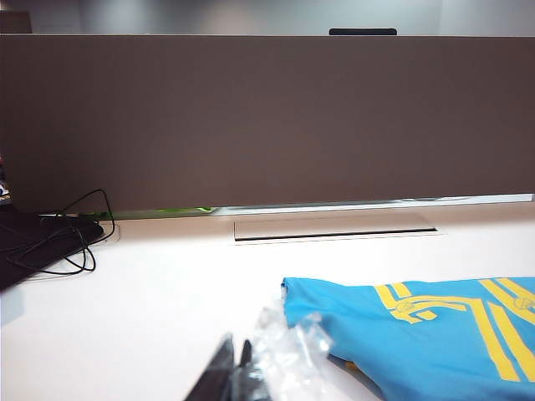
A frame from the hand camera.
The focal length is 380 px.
(1) how much do we shift the wrist sideways to center the fingers on the fabric near 446,340
Solution: Right 17.6 cm
(2) With 40 cm more along my pointing direction, would I still be short of the fabric near 446,340? Answer yes or no.
Solution: No
